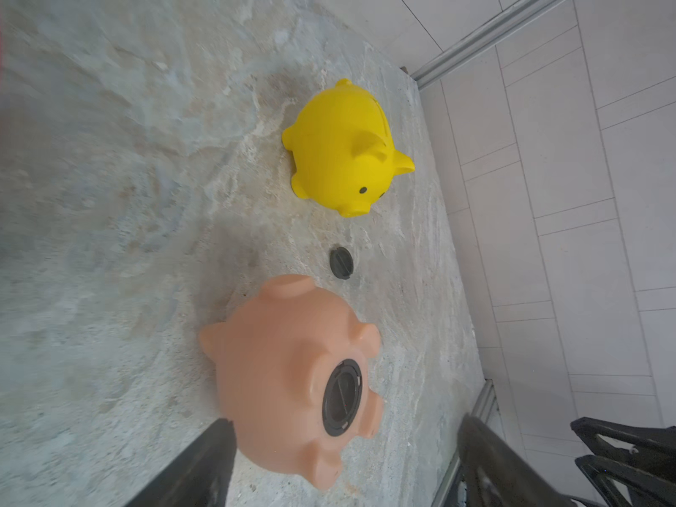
In reality, the yellow piggy bank at (349, 161) is 0.11 m wide.
The camera is separated from the yellow piggy bank at (349, 161) by 0.25 m.
